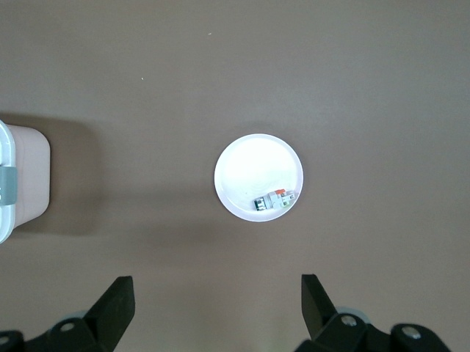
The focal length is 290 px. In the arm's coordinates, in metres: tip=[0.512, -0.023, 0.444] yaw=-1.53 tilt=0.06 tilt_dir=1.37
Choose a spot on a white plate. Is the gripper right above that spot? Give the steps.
White plate: pixel (258, 165)
Where the gripper would land: (241, 183)
Gap right in the image ≈ 0.038 m
Gap up in the image ≈ 0.038 m
Image right, in the arm's axes = (cos(yaw), sin(yaw)) = (cos(-1.53), sin(-1.53)) = (0.041, -0.999)
Image up, in the arm's axes = (-sin(yaw), cos(yaw)) = (0.999, 0.041)
Move = gap right × image right + gap up × image up = 0.038 × (0.041, -0.999) + 0.038 × (0.999, 0.041) = (0.040, -0.036) m
Target = tip + move = (0.512, -0.023) + (0.040, -0.036) = (0.552, -0.059) m
Length of the move = √(0.040² + (-0.036)²) = 0.054 m
Lined up (within 0.02 m)? 0.054 ≥ 0.02, so no
